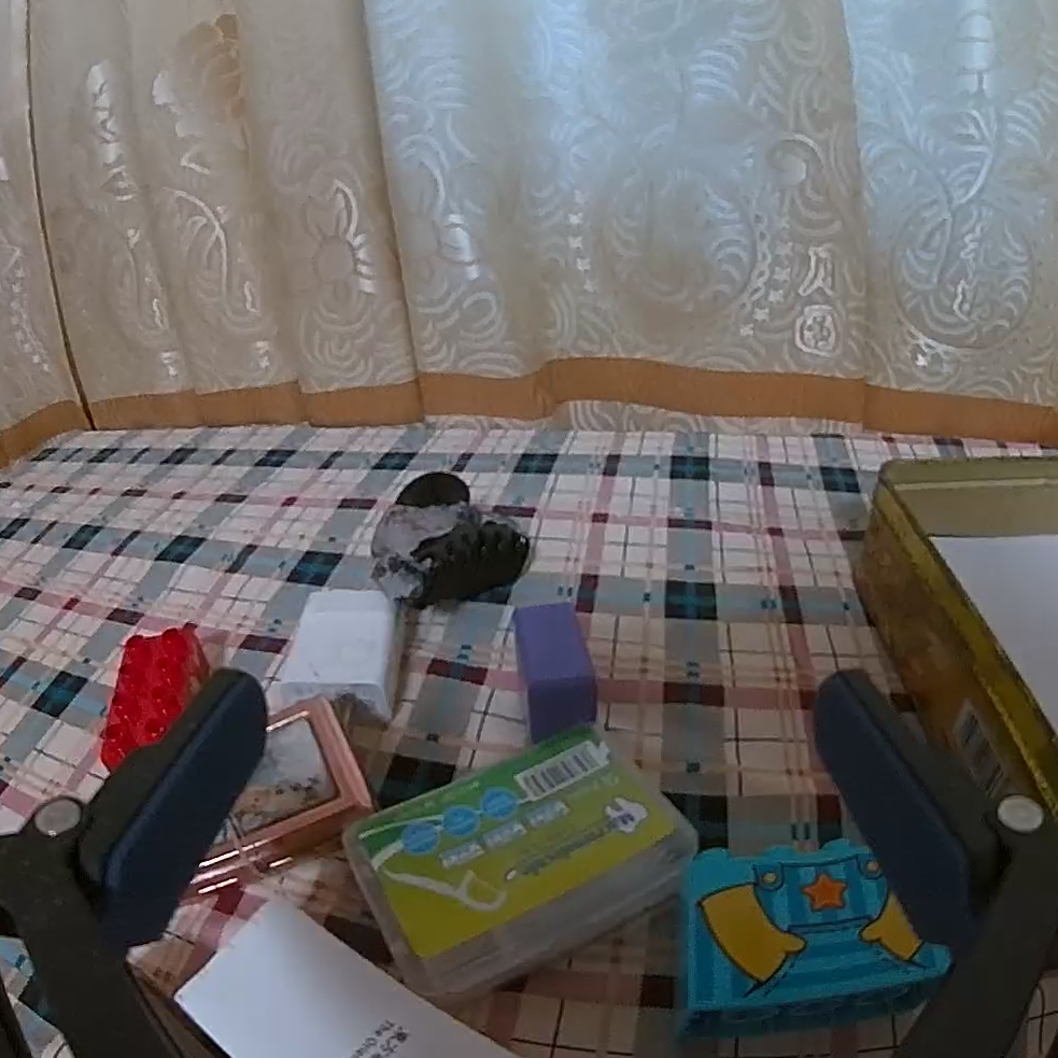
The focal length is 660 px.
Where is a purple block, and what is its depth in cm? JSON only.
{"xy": [554, 673], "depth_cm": 17.8}
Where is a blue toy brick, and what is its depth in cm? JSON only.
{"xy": [805, 942], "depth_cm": 10.6}
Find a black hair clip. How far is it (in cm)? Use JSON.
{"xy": [450, 554], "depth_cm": 23.2}
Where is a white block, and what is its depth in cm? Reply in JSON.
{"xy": [342, 657], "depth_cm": 20.8}
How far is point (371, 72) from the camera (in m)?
0.305
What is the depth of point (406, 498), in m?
0.254
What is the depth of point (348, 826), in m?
0.155
